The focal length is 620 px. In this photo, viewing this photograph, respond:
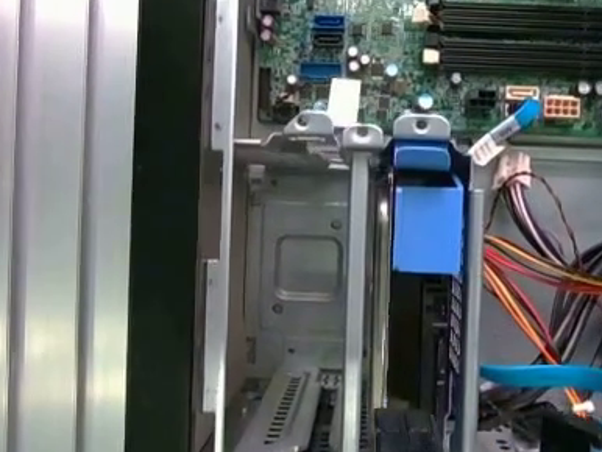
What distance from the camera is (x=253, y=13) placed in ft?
1.05

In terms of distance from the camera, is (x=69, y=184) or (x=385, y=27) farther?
(x=69, y=184)

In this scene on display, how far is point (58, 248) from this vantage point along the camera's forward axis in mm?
367

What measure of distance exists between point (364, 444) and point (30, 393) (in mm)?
248

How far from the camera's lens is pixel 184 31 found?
17.6 centimetres

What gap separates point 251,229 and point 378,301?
16.3 cm

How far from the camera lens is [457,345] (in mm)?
200

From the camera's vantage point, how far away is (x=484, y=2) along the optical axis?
1.023 ft

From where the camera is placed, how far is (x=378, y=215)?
19.9cm

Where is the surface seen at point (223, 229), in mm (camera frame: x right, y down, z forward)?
(-22, 1, 184)

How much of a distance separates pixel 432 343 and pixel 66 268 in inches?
9.71

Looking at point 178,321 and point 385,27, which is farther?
point 385,27

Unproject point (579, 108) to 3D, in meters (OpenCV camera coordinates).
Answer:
(0.144, -0.061, 0.304)

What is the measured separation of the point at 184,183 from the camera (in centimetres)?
17.8

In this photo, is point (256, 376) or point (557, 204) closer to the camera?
point (557, 204)

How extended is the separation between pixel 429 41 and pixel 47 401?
11.55 inches

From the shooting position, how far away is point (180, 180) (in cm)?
17.8

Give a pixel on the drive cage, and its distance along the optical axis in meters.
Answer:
[292,268], 0.351 meters
